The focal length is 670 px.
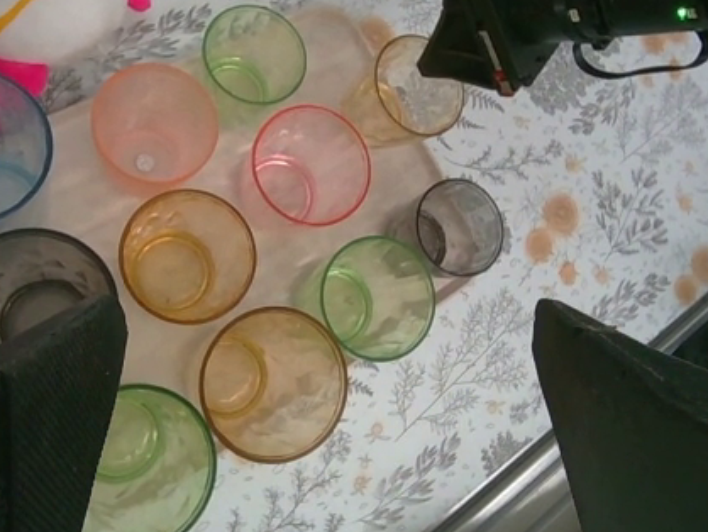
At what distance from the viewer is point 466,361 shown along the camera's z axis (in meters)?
0.569

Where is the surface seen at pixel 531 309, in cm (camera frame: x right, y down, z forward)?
(15.7, 3.8, 60.0)

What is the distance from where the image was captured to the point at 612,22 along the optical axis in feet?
1.145

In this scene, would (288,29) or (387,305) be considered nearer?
(288,29)

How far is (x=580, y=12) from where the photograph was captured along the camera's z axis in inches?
13.94

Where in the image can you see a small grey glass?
(461, 227)

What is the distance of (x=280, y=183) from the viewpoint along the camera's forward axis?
52.2 cm

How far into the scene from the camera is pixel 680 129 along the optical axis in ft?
2.301

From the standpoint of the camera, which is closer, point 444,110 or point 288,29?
point 288,29

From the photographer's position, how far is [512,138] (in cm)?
61.8

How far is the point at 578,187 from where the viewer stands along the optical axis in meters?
0.640

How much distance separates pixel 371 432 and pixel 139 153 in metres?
0.279

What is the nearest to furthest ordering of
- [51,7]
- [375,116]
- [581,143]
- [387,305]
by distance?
[51,7]
[387,305]
[375,116]
[581,143]

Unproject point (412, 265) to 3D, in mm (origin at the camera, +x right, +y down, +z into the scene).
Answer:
(40, -1, 462)

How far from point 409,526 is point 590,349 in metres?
0.453

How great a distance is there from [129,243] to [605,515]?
35.3 cm

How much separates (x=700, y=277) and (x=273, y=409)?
0.476 meters

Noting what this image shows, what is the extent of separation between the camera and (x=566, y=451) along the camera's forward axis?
0.132m

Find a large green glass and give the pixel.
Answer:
[143, 470]
